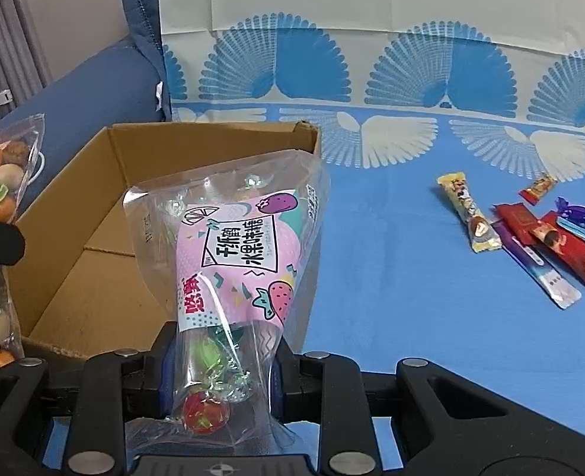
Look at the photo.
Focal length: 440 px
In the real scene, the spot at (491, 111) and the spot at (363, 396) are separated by 74 centimeters, point to point.
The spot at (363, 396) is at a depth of 8 centimeters.
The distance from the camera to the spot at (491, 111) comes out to 69 centimeters.
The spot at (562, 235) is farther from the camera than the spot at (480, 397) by 41 centimeters.
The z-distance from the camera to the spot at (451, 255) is 50 centimeters.
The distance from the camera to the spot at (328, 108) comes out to 74 centimeters.
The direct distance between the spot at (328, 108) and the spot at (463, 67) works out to 25 centimeters.
